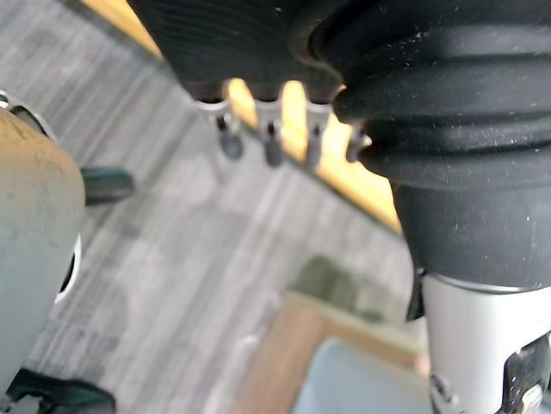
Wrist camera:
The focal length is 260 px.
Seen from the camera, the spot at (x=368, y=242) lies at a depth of 75.0 centimetres.
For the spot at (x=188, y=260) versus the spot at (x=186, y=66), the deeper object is the spot at (x=188, y=260).
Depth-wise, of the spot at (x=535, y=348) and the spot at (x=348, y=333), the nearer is the spot at (x=535, y=348).
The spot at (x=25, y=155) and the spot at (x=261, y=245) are 47.5 centimetres apart.
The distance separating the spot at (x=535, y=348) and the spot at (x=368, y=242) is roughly 71.3 centimetres.
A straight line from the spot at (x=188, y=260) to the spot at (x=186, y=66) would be 50.2 centimetres long.
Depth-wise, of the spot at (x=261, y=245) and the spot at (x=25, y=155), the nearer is the spot at (x=25, y=155).
